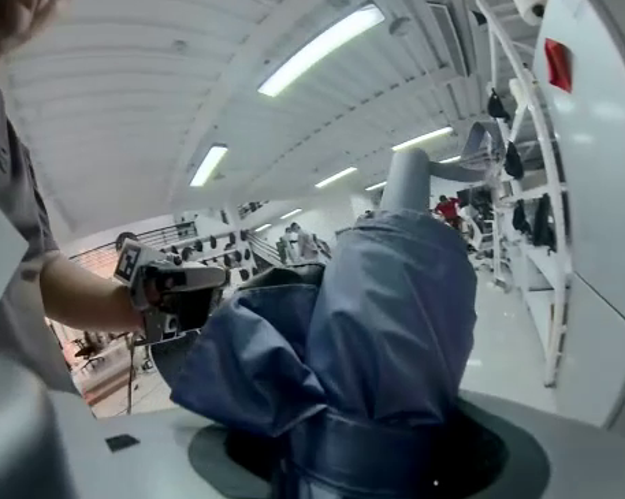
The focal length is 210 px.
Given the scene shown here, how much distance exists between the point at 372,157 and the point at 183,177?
418.4 centimetres

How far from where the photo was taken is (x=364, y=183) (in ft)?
17.41

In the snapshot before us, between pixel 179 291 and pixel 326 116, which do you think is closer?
pixel 179 291

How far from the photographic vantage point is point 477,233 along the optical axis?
238.1 cm

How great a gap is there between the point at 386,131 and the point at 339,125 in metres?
1.11

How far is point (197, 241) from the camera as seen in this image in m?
4.05

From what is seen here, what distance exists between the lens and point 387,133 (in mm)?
3870

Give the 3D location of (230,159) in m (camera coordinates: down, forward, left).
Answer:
(-1.582, 3.608, 1.456)

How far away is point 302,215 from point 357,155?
2055 millimetres

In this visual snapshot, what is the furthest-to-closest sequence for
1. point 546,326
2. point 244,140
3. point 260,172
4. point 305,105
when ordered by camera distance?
point 260,172 > point 244,140 > point 305,105 > point 546,326

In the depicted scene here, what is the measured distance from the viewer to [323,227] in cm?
548.0

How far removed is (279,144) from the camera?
3.60 meters

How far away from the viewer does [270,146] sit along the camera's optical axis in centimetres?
359.8

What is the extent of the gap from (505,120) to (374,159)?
4317 mm

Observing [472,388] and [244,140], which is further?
[244,140]

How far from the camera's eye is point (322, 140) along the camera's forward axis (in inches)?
149.21

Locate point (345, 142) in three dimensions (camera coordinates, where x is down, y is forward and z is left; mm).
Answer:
(-2184, 4062, -584)
